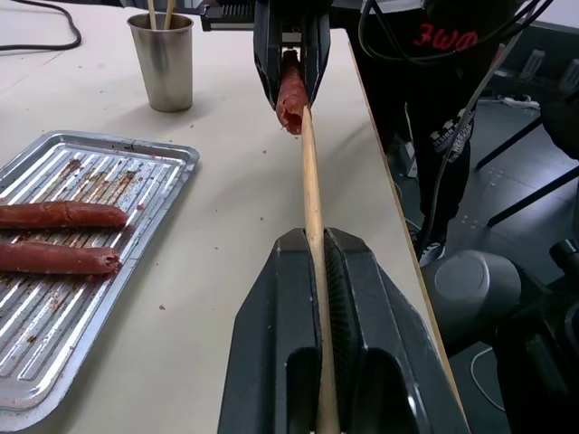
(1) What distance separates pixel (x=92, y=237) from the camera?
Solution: 24.2 cm.
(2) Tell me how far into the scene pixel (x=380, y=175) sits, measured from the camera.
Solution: The camera is 31.6 cm from pixel (x=380, y=175).
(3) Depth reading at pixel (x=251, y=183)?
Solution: That's 30.1 cm.
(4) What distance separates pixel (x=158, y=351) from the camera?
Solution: I'd say 18.5 cm.
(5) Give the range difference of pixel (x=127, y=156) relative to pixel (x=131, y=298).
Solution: by 10.5 cm
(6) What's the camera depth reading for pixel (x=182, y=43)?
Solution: Close to 35.6 cm.
